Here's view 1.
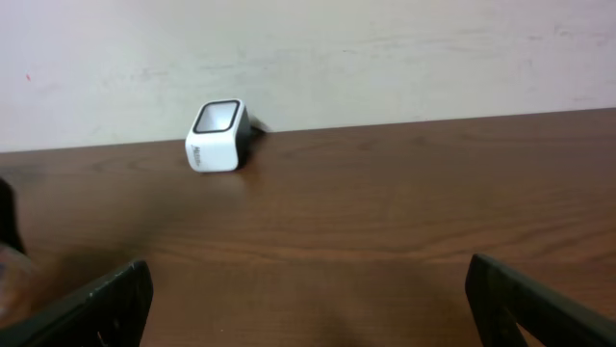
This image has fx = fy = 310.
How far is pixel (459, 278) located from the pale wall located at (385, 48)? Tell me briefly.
~398 millimeters
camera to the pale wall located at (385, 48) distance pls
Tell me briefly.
Close to 534 millimeters.
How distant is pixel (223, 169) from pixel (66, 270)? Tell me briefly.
About 246 millimeters apart.
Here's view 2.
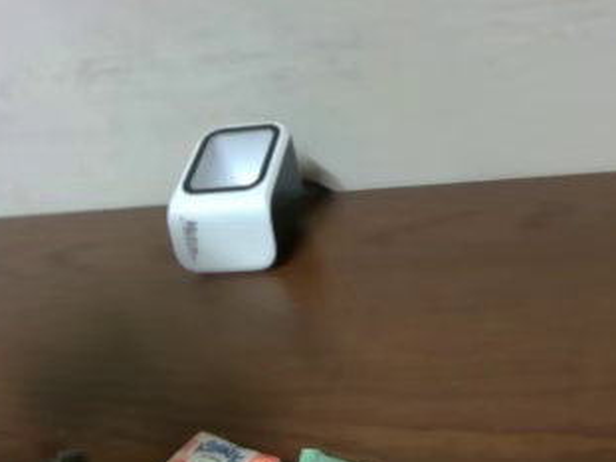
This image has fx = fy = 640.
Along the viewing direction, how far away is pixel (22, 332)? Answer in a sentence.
The depth is 533 millimeters.
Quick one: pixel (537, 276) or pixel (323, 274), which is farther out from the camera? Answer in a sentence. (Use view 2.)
Pixel (323, 274) lies farther out.
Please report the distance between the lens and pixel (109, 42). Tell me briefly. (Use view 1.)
Maybe 594 millimeters.
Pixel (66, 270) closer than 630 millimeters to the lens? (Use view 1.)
Yes.
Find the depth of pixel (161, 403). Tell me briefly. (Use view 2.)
Around 409 millimeters.
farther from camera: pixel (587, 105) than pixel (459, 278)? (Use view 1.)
Yes.
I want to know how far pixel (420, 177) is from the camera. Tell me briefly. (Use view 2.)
621 millimeters or so.
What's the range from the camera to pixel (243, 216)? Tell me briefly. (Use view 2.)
516 millimeters or so.
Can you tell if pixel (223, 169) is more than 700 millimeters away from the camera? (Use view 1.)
No.
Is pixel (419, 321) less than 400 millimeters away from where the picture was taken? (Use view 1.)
Yes.
